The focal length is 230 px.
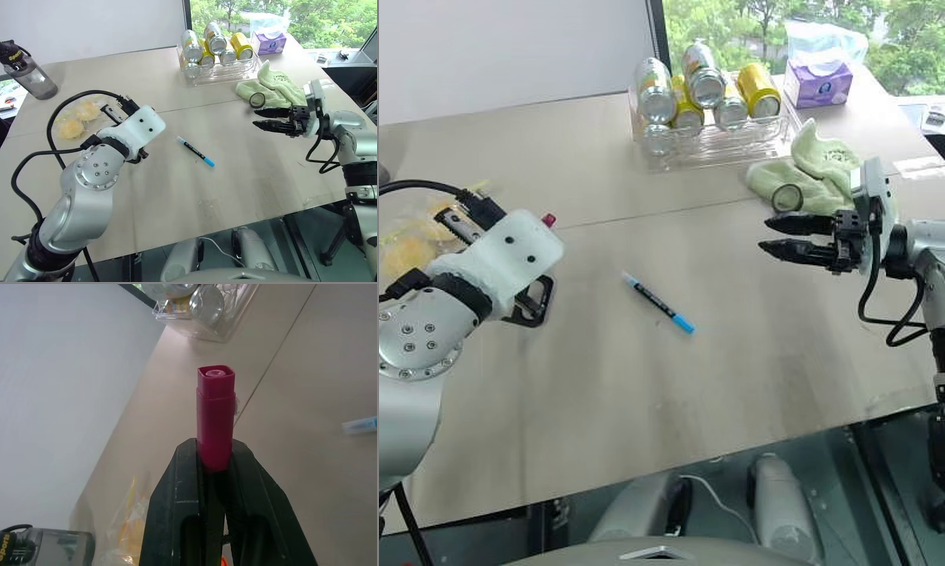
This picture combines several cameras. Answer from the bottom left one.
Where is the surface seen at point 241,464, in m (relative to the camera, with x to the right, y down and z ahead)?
(0.016, 0.011, 0.071)

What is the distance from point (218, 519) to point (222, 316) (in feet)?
1.061

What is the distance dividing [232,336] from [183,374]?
0.117 meters

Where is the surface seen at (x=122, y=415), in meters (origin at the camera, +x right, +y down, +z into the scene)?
(-0.189, -0.031, 0.671)

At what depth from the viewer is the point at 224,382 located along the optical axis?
2.53 inches

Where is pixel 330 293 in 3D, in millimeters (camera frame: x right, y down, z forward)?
(152, -143, 244)

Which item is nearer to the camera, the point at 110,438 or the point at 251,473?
the point at 251,473

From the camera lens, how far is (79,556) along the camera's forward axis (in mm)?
438

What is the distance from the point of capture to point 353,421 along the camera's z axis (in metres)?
0.179

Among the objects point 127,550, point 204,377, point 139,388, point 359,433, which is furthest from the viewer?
point 139,388

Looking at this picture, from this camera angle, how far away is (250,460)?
0.239ft

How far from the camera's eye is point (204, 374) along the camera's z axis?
0.067 metres

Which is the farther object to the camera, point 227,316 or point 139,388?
point 139,388

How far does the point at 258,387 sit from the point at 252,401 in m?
0.018

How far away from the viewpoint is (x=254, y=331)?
1.046 feet

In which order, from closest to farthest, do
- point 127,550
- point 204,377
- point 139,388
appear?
point 204,377 → point 127,550 → point 139,388

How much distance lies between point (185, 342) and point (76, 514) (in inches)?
21.75

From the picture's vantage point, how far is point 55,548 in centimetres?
41.9

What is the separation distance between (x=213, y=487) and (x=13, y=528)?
0.510m

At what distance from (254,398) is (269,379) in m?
0.027

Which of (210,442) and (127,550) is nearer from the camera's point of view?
(210,442)

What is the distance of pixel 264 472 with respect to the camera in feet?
0.226

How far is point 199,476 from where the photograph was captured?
6.7cm
